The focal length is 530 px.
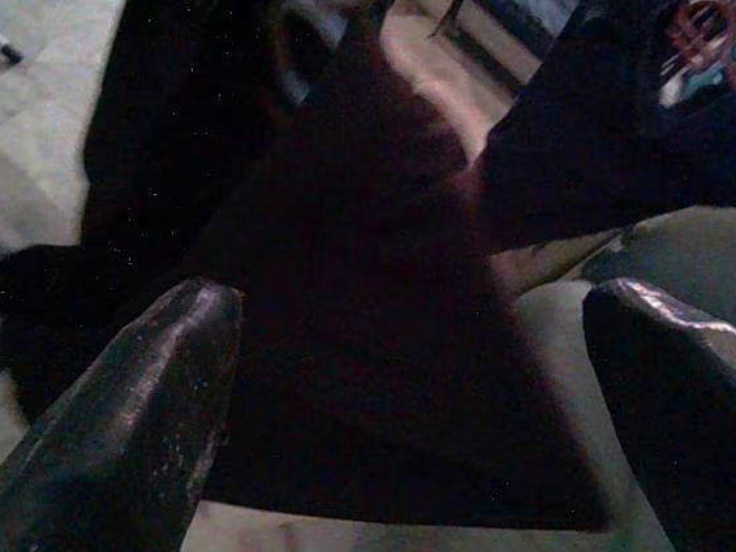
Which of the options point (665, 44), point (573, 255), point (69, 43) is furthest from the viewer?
point (69, 43)

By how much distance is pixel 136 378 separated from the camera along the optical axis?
65mm

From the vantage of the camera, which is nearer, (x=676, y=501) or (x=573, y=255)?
(x=676, y=501)

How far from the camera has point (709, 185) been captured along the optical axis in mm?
469

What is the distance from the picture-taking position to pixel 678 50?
1.665 feet

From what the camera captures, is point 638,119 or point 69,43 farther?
point 69,43

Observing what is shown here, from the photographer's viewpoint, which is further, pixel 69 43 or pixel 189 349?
pixel 69 43

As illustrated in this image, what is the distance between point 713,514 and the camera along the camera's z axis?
6.7 cm

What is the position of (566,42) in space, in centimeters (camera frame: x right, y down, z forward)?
(23.4, -27.6, 60.3)

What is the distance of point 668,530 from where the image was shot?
0.249 ft

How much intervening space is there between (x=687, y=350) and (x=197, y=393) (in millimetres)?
70

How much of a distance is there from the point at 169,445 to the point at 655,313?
0.244 ft

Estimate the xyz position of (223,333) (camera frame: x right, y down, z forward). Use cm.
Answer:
(-2.4, 0.9, 8.6)

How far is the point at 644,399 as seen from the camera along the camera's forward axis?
0.266 ft

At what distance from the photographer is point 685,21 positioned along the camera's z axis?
50.4 centimetres

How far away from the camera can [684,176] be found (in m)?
0.48

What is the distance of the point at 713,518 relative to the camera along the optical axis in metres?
0.07

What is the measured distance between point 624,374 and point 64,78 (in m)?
1.10

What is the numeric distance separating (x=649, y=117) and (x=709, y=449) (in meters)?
0.53

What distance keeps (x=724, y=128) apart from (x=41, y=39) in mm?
1088

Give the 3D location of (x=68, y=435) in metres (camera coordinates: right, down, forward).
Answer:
(-0.033, 0.018, 0.059)

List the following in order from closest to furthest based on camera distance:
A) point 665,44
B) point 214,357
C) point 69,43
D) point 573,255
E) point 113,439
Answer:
1. point 113,439
2. point 214,357
3. point 665,44
4. point 573,255
5. point 69,43

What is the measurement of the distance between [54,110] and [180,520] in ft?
3.39
